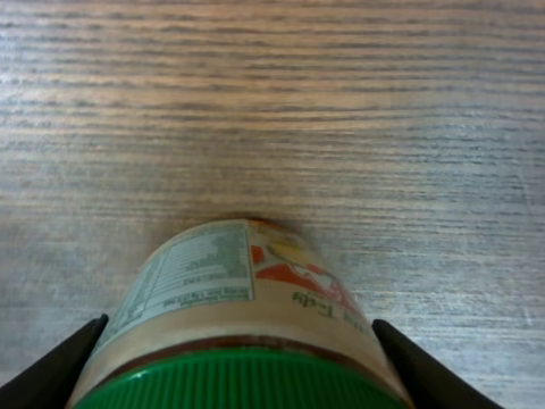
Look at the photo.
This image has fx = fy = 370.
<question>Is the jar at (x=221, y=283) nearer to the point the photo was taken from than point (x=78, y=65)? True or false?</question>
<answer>true</answer>
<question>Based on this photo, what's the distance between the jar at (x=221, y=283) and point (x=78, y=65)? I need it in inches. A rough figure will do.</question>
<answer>Approximately 3 in.</answer>
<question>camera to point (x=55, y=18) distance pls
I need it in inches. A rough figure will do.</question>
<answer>Somewhere near 4 in.</answer>
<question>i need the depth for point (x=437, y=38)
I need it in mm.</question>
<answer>It's 104 mm away.</answer>
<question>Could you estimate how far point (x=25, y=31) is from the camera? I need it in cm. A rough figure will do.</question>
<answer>Its depth is about 9 cm.</answer>
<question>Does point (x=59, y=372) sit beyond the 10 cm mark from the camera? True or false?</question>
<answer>false</answer>
